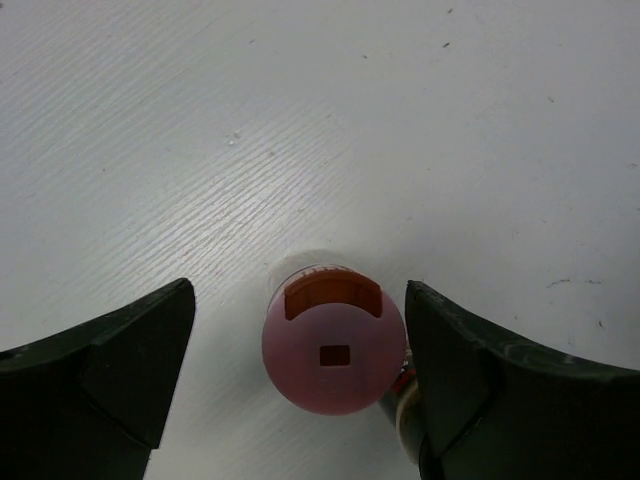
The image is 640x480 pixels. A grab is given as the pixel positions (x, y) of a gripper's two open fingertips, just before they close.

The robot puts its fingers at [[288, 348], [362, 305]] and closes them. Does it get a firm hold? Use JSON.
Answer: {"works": false, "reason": "too_narrow"}

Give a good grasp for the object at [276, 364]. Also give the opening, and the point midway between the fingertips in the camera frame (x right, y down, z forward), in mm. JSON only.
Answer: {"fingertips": [[248, 370], [401, 285]], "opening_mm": 69, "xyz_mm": [5, 33, 154]}

